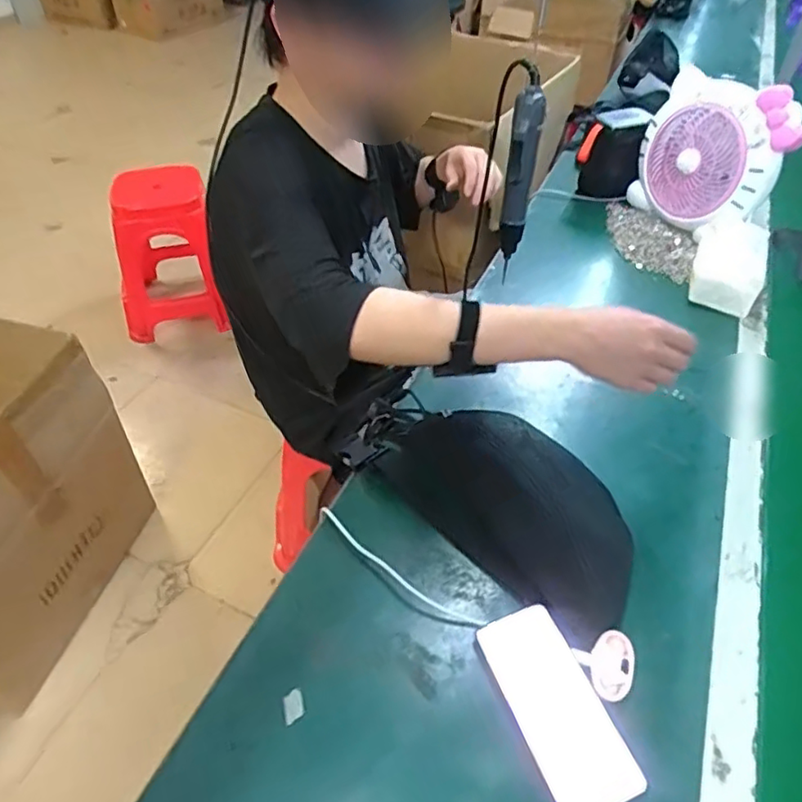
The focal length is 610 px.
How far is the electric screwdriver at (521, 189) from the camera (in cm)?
73.9
